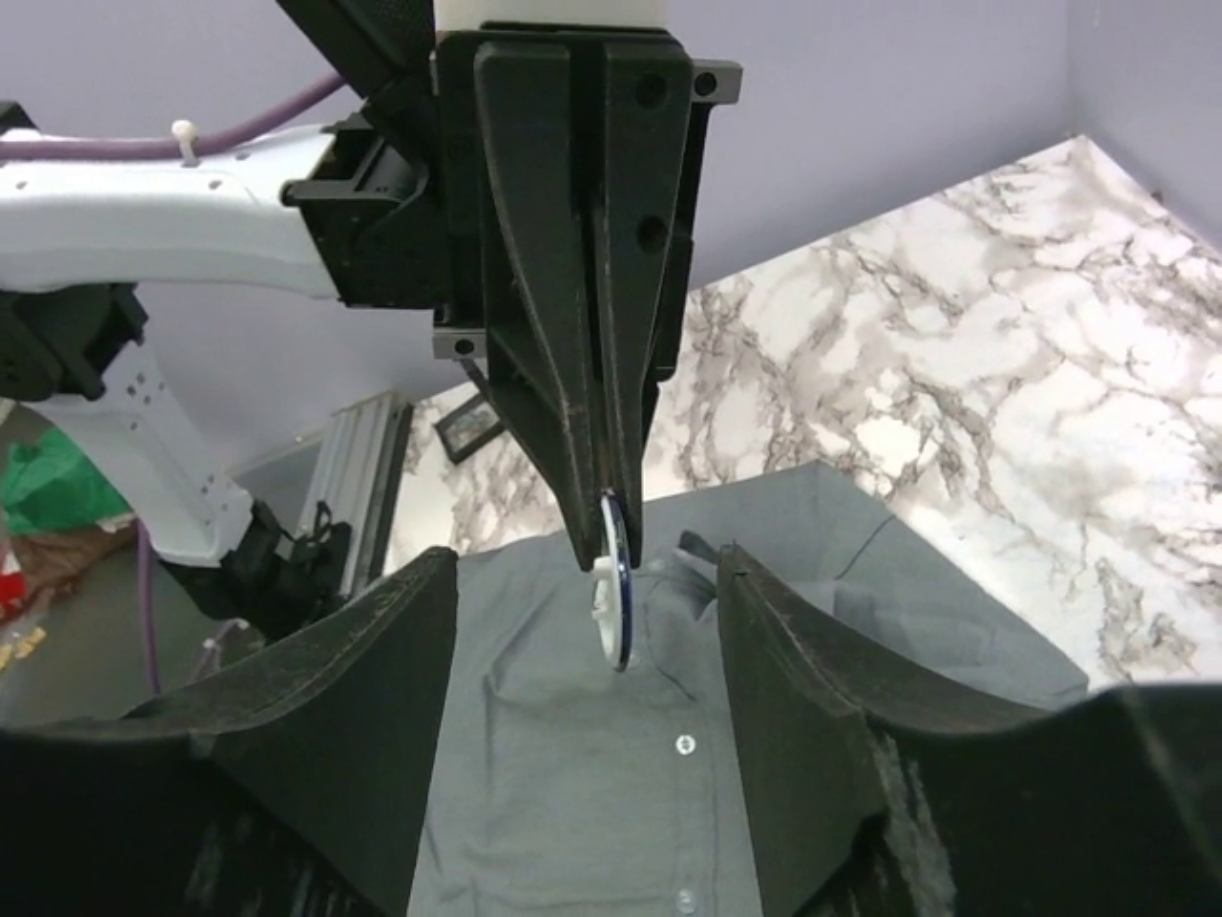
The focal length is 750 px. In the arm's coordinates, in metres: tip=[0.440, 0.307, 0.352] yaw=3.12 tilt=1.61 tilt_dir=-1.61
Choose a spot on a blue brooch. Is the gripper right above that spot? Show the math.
Blue brooch: pixel (611, 585)
Where the gripper would land: (857, 910)
Gap right in the image ≈ -0.005 m
Gap up in the image ≈ 0.012 m
Image right, in the arm's axes = (cos(yaw), sin(yaw)) = (cos(3.12), sin(3.12)) = (-1.000, 0.022)
Image up, in the arm's axes = (-sin(yaw), cos(yaw)) = (-0.022, -1.000)
Move = gap right × image right + gap up × image up = -0.005 × (-1.000, 0.022) + 0.012 × (-0.022, -1.000) = (0.005, -0.012) m
New position = tip + move = (0.440, 0.307) + (0.005, -0.012) = (0.445, 0.295) m
Length of the move = √(0.005² + (-0.012)²) = 0.013 m
Lined up (within 0.02 m)? 0.013 < 0.02, so yes
